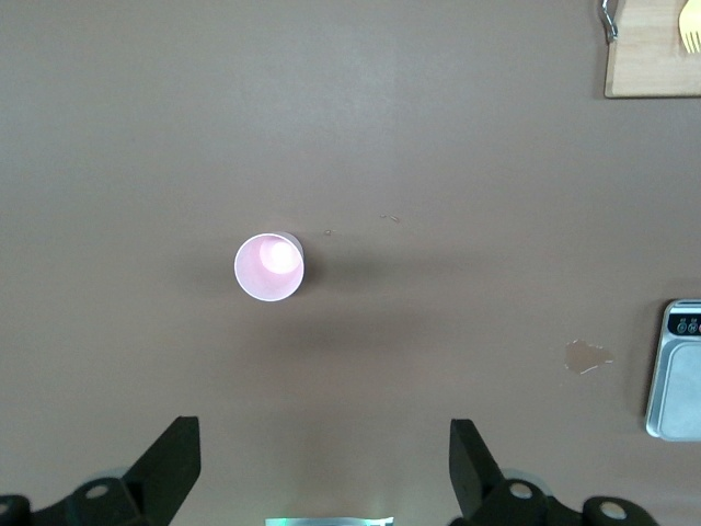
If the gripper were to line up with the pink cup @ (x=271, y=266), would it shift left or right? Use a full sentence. Measured against the claw, the pink cup @ (x=271, y=266) lies left.
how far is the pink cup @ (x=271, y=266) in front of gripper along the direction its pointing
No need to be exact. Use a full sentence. Looking down the gripper's axis, the fingertips are behind the pink cup @ (x=271, y=266) by 0.39 meters.
